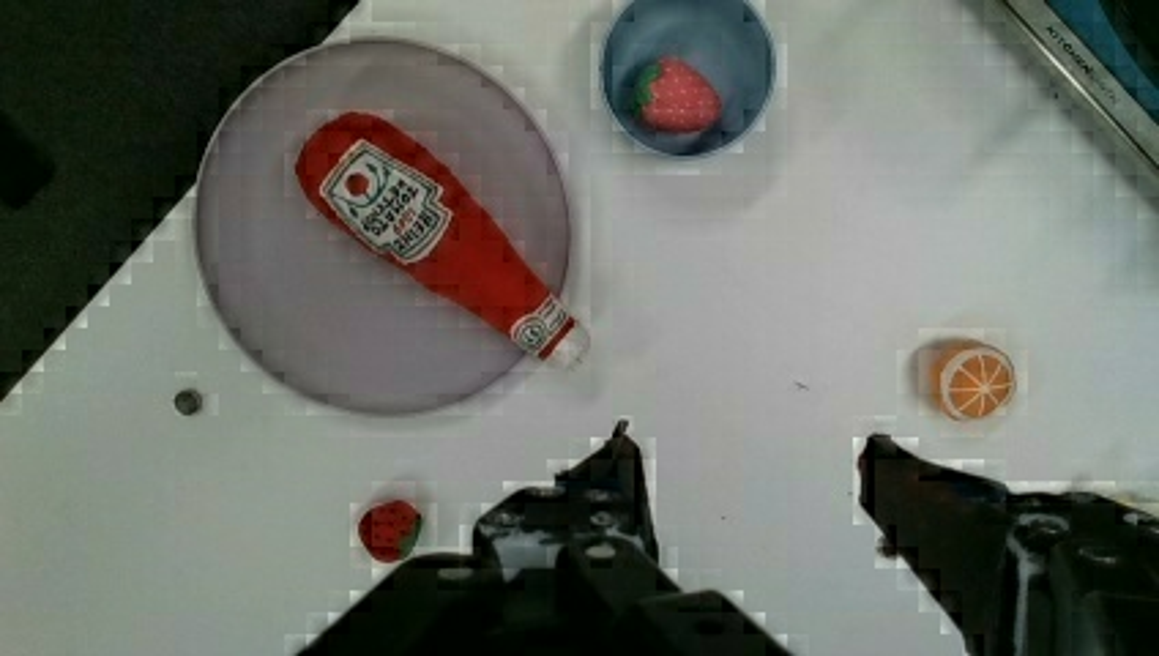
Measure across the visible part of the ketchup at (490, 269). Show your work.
Physical size ≈ 21.2 cm
Edges: (313, 136), (586, 341)
Apparent size = sqrt((586 - 313)^2 + (341 - 136)^2) = 341 px
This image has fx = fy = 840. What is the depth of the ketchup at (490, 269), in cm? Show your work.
Depth = focal length * physical size / apparent size = 840 * 21.2 / 341 = 52.2 cm
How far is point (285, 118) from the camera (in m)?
0.534
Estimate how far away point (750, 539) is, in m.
0.580
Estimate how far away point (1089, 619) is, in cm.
10.4
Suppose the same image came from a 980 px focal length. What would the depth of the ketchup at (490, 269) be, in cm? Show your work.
Depth = focal length * physical size / apparent size = 980 * 21.2 / 341 = 60.9 cm
